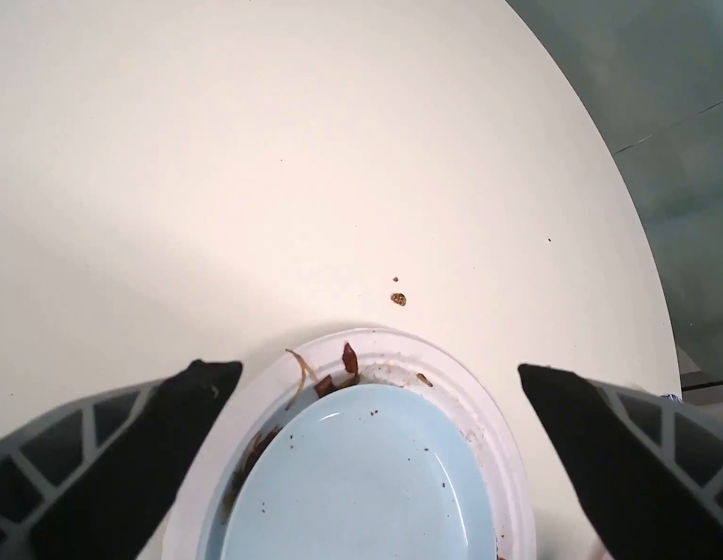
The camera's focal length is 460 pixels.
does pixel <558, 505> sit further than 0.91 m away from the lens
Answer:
no
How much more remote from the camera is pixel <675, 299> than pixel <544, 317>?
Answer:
Seen from the camera, pixel <675, 299> lies further off than pixel <544, 317> by about 0.840 m.
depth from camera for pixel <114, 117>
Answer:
Pixel <114, 117> has a depth from the camera of 0.233 m.
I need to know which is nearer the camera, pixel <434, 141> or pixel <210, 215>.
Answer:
From the camera's viewpoint, the closer of pixel <434, 141> and pixel <210, 215> is pixel <210, 215>.
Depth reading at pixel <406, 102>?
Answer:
The range from the camera to pixel <406, 102> is 0.399 m.
